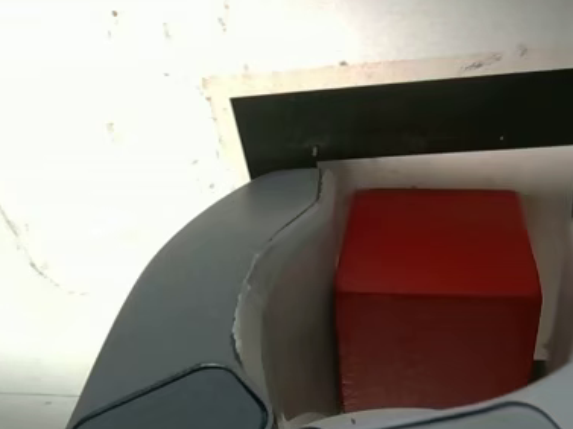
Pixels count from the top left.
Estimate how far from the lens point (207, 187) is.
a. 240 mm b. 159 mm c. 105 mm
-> b.
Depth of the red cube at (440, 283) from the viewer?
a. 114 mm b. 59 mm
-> a.
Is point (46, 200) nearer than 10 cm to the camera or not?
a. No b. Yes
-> a.
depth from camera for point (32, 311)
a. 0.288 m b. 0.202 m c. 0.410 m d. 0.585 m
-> b.
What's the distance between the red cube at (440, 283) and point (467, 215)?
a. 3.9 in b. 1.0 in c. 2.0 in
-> b.
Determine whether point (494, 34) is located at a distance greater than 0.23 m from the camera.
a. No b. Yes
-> a.
